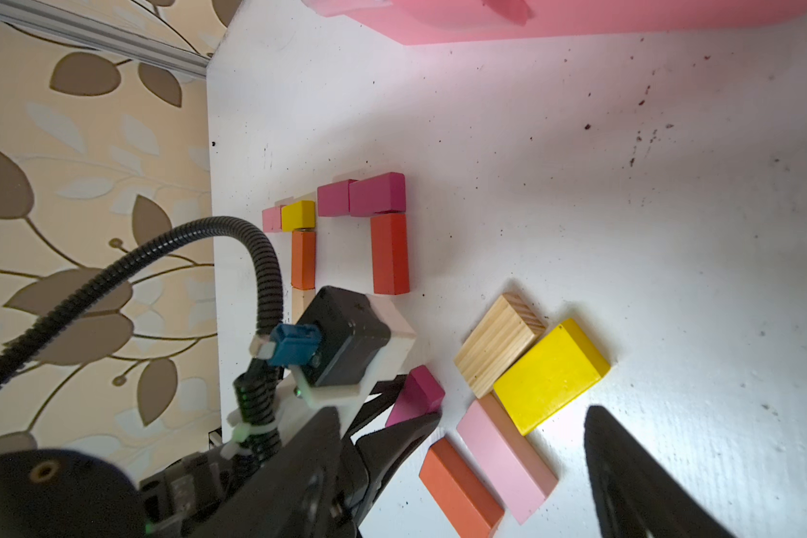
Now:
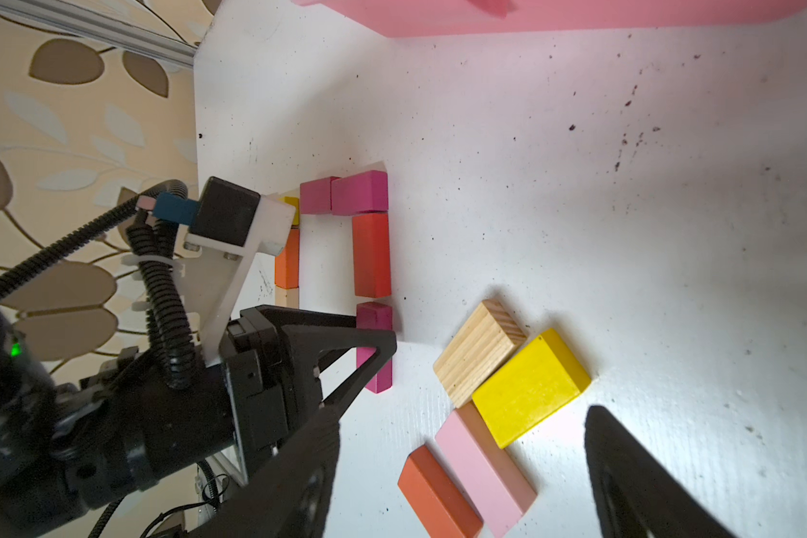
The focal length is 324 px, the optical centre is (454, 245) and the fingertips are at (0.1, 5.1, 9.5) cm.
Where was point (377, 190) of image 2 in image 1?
[395, 192]
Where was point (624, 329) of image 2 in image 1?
[641, 316]
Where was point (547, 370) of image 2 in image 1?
[568, 357]
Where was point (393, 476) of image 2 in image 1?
[414, 469]
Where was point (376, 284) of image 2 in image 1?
[394, 282]
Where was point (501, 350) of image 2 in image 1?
[521, 340]
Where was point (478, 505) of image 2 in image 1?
[500, 492]
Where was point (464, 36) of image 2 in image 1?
[481, 42]
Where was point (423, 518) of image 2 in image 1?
[446, 509]
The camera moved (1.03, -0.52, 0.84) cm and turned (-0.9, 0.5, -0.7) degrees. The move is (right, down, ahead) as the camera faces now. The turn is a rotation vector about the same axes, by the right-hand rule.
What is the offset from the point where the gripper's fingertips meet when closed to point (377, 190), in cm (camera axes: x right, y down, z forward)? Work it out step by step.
Same point in image 1: (395, 192)
Lens distortion: small
Without the rotation = (395, 192) rotated by (0.9, -0.5, 0.7) degrees = (393, 186)
Parallax in x = 393 − 377 = 16 px
Pixels from centre = 393 − 454 = -61 px
Depth = (focal length × move right − pixels from centre × move ahead) / parallax = (324 × 1.03 − (-61) × 0.84) / 16 = (333.72 − (-51.24)) / 16 = 384.96 / 16 = 24.1 cm
Right of the camera ≈ -5.7 cm
Down from the camera ≈ -3.8 cm
Offset = (right, down, depth) − fingertips = (-5.7, -3.8, 24.1) − (0.1, 5.1, 9.5) = (-5.8, -8.9, 14.6) cm
Is that point where the fingertips would close? no
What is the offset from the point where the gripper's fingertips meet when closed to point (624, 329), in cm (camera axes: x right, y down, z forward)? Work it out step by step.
Same point in image 1: (641, 316)
Lens distortion: small
Without the rotation = (641, 316) rotated by (0.9, -0.5, 0.7) degrees = (636, 313)
Parallax in y = 313 − 329 = -16 px
Pixels from centre = 313 − 245 = 68 px
Depth = (focal length × move down − pixels from centre × move ahead) / parallax = (324 × (-0.52) − 68 × 0.84) / (-16) = (-168.48 − 57.12) / (-16) = -225.6 / (-16) = 14.1 cm
Right of the camera ≈ 7.4 cm
Down from the camera ≈ 3.4 cm
Offset = (right, down, depth) − fingertips = (7.4, 3.4, 14.1) − (0.1, 5.1, 9.5) = (7.3, -1.7, 4.6) cm
Is that point where the fingertips would close? no
